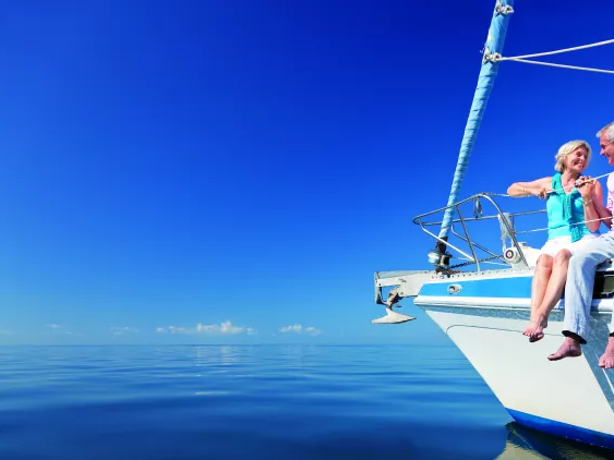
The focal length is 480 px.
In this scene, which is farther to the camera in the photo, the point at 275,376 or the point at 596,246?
the point at 275,376

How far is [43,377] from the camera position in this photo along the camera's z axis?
1399cm

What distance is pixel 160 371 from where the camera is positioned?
1635cm

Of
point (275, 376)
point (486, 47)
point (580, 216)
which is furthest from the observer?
point (275, 376)

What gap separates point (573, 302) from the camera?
3531 mm

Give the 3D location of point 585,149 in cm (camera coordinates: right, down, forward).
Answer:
(252, -72, 420)

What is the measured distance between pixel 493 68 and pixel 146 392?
346 inches

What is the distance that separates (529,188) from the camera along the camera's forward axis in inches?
188

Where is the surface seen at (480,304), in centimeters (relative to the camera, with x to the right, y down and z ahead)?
(182, 78, 491)

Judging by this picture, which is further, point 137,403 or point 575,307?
point 137,403

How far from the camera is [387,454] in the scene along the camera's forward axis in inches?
187

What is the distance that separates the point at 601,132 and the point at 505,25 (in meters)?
3.35

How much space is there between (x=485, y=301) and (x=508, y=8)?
14.1ft

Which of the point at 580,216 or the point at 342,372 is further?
the point at 342,372

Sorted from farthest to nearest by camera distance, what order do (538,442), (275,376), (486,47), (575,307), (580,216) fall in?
(275,376)
(486,47)
(538,442)
(580,216)
(575,307)

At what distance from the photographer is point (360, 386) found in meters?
11.1

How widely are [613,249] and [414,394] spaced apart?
6.57 meters

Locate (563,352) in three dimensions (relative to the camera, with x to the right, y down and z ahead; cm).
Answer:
(181, 87, 329)

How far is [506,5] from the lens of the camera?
652 centimetres

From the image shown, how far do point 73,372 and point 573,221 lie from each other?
16305 mm

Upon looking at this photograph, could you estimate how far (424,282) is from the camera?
6175 mm

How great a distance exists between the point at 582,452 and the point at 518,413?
0.98m

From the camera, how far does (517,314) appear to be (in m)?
4.48
